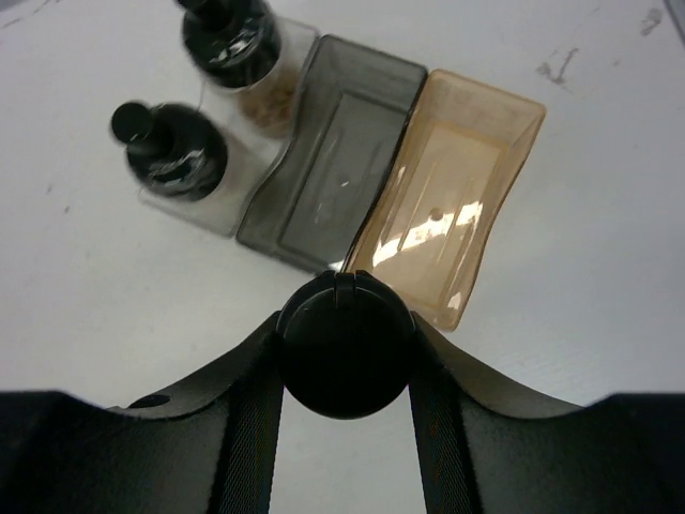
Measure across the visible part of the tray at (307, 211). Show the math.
Real span ≈ 17.2 cm
Edge pixels: (287, 262), (378, 52)
Span in the image = √((378 - 287)² + (262 - 52)²) = 229 px
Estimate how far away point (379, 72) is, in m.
0.309
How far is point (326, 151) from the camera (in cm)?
35.4
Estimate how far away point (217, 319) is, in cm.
35.3
